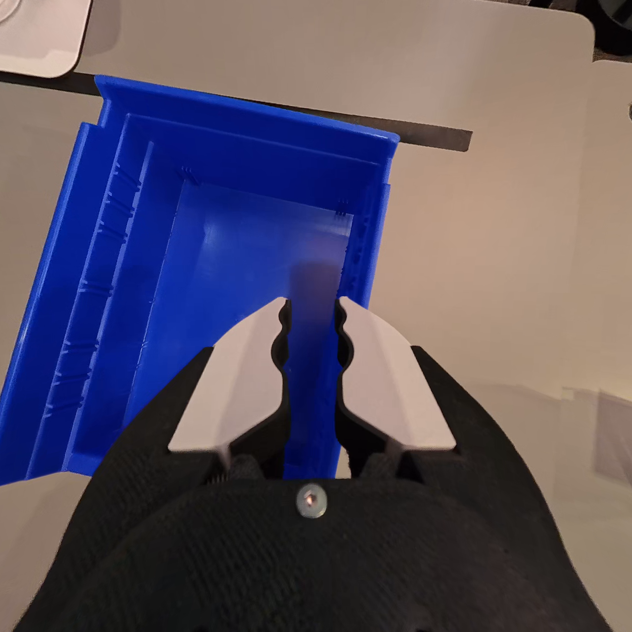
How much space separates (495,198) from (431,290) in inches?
4.78

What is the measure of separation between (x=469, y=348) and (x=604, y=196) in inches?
10.24

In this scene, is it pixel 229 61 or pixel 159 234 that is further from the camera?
pixel 229 61

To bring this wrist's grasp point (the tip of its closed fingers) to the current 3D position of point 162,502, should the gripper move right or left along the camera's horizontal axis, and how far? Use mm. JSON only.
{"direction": "left", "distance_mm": 30}

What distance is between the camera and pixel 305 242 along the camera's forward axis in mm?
275

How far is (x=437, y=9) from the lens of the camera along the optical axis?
29.6 centimetres

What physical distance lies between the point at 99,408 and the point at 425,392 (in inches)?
10.87

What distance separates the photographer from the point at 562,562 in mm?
46

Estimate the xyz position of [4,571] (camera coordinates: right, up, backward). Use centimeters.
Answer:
(-29.9, -24.6, -25.5)

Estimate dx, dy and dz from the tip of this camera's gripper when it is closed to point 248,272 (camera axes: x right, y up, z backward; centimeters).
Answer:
(-6.8, 3.9, -12.8)

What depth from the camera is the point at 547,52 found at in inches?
11.53

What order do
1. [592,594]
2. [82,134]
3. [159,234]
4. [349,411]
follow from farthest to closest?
[592,594] > [159,234] > [82,134] > [349,411]

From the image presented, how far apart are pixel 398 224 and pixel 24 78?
43.8 cm

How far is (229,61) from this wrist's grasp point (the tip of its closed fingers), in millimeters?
325

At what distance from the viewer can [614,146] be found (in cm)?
32.0

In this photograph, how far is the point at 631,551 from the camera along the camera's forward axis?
0.940 ft

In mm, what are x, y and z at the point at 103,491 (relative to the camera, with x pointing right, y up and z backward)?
(-44, -37, -55)

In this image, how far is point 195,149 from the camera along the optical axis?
22.9cm

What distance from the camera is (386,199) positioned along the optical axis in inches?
6.91

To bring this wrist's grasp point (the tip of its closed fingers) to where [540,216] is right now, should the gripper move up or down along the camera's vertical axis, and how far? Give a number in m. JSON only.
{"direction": "up", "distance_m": 0.099}

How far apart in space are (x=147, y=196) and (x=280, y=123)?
0.14 m

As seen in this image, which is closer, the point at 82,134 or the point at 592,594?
the point at 82,134

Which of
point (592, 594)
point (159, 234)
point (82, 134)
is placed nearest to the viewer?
point (82, 134)

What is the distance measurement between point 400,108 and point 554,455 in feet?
1.29

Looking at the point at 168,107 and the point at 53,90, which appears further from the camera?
the point at 53,90

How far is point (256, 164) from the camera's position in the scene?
0.759 feet

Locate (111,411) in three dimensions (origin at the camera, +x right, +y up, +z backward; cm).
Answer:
(-19.0, -8.9, -24.6)
